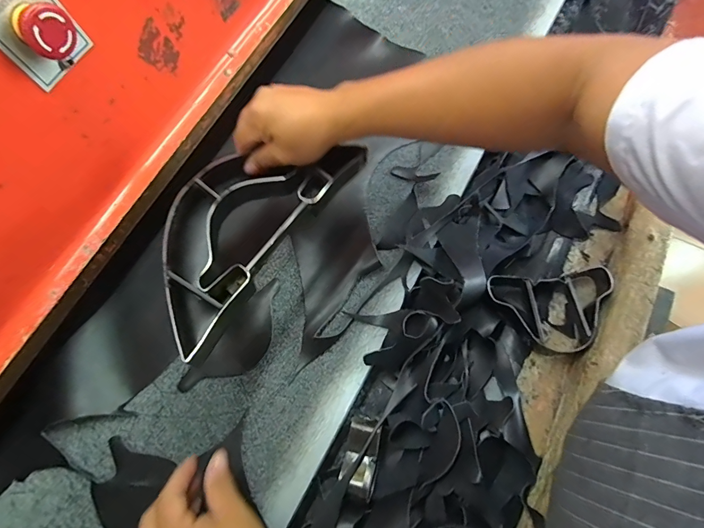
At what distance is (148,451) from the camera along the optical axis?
1.330 feet

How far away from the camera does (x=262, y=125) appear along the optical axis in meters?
0.358

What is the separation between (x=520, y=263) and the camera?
0.477 metres

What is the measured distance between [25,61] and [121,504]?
411 millimetres

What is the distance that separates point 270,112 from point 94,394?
34.8cm

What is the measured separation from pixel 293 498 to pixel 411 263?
27.4 centimetres

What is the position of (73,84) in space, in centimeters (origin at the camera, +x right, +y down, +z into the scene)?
(-24.9, -16.1, 34.8)

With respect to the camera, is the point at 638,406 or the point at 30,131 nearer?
the point at 638,406

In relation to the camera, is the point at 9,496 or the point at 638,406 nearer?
the point at 638,406

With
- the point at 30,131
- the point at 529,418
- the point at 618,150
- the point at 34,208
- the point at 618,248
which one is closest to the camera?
the point at 618,150

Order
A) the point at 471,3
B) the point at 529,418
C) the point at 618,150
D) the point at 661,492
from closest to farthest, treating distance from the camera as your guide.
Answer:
the point at 661,492
the point at 618,150
the point at 529,418
the point at 471,3

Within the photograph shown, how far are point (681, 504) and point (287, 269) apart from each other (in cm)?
38.2

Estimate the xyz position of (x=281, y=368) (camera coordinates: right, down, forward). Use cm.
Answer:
(-7.7, 11.5, 42.8)

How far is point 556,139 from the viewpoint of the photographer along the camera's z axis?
1.061 ft

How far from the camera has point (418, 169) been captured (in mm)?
505

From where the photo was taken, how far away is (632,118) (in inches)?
9.64

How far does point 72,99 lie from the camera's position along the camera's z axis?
1.161ft

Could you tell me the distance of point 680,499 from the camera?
0.190 m

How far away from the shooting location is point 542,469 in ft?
1.260

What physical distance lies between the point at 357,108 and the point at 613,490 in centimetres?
32.6

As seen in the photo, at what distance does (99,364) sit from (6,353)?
8.0 cm

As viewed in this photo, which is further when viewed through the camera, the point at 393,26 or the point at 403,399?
the point at 393,26

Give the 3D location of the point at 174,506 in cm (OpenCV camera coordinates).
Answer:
(-13.8, 18.9, 30.4)
